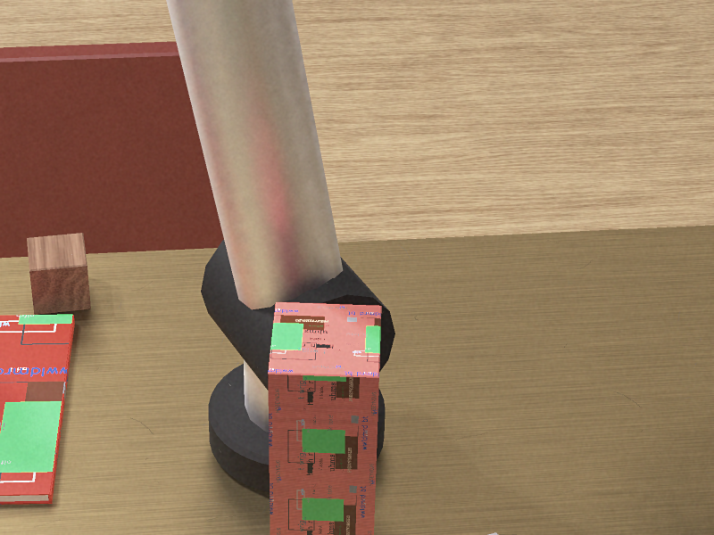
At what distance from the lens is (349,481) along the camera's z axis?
1189 mm

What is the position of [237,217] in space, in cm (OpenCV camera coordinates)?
(-7.9, -3.3, 121.4)

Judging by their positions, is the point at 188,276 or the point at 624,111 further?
the point at 624,111

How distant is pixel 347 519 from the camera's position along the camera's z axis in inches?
47.60

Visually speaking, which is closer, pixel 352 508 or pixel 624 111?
pixel 352 508

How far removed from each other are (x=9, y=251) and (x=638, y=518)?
1716 millimetres

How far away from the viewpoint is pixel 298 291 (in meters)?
1.25

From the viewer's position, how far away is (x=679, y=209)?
3.20m

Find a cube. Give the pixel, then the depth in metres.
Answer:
(58, 273), 1.481 metres

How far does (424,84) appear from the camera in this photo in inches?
138.57

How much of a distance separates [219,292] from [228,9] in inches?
10.73

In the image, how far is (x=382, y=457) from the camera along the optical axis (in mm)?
1372

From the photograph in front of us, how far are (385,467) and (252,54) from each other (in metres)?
0.38

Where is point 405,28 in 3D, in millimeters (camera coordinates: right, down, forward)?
(98, -481, 3692)

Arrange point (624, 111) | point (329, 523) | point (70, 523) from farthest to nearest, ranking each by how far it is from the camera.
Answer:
point (624, 111) → point (70, 523) → point (329, 523)

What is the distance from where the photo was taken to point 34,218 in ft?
9.27

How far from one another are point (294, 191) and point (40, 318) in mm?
368

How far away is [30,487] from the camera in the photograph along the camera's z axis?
1.33 m
